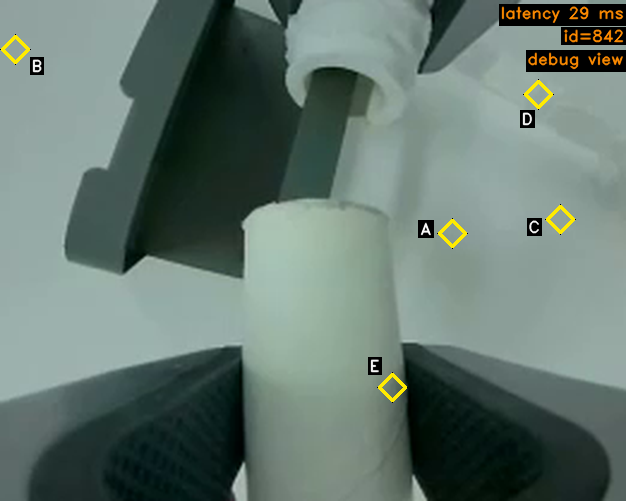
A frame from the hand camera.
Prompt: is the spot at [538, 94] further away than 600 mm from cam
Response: No

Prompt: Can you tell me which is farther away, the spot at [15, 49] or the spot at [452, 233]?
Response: The spot at [452, 233]

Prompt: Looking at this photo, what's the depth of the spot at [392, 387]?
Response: About 76 mm

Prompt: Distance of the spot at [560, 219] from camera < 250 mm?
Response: No

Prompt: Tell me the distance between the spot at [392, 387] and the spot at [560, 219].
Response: About 332 mm

